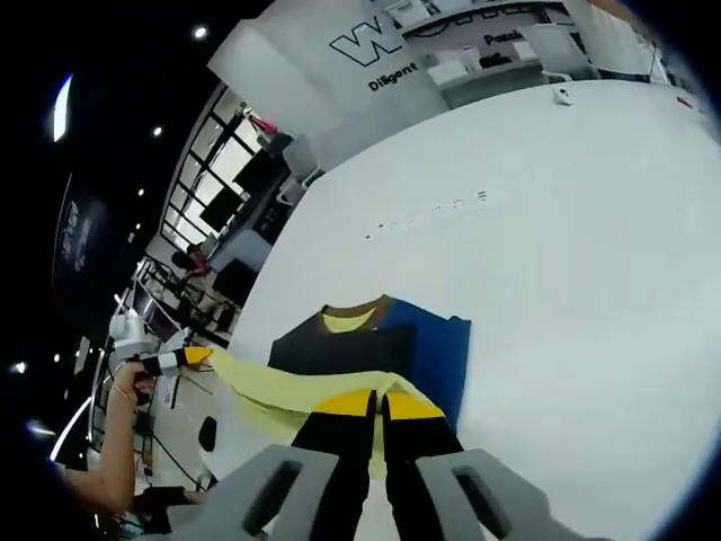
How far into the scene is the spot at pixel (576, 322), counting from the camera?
Approximately 18.7 cm.
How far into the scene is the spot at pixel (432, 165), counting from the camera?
Approximately 56.4 cm.
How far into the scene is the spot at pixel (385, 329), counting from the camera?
Approximately 32.1 cm.
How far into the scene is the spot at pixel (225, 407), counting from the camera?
Approximately 46.3 cm.
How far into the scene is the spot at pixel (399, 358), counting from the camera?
Approximately 28.3 cm.
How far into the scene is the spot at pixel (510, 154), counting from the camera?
Approximately 41.0 cm.
